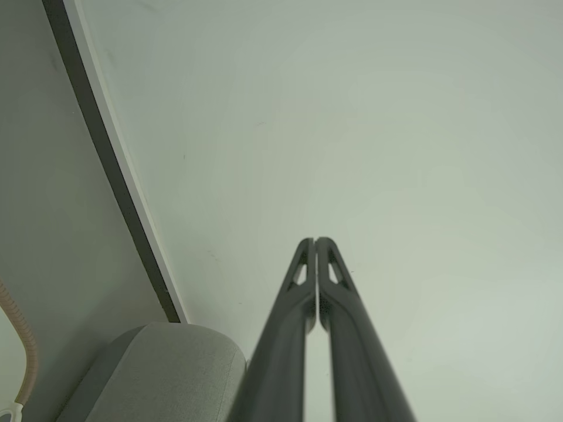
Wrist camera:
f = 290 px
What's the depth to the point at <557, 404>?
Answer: Close to 101.1 cm.
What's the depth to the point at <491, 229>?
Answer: Close to 66.0 cm.
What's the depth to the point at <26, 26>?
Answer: Close to 52.1 cm.
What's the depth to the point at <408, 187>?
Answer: Close to 63.9 cm.
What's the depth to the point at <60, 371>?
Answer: Close to 57.7 cm.
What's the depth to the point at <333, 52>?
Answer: Close to 52.7 cm.
